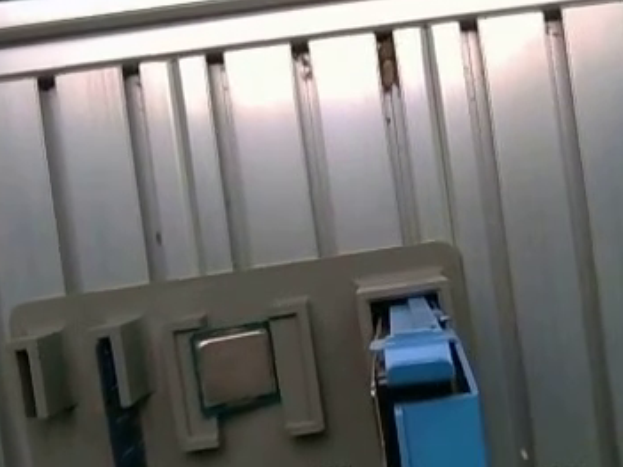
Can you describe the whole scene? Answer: A grey plate with raised holders sits in front of a ribbed, silvery surface with dark slots along its top. The plate holds a square metallic piece with a dark green edge, and a bright blue part sits in an opening to the right. Two more raised holders are on the left, one with something dark blue in it.
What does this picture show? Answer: It shows a grey board holding a square metallic piece and a blue part, set against a ribbed metallic surface.
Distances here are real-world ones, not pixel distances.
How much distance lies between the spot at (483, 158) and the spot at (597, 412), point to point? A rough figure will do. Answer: ~13 centimetres.
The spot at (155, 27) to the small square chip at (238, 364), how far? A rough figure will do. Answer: ~16 centimetres.
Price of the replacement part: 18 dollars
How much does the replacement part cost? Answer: The replacement part costs 18 dollars.
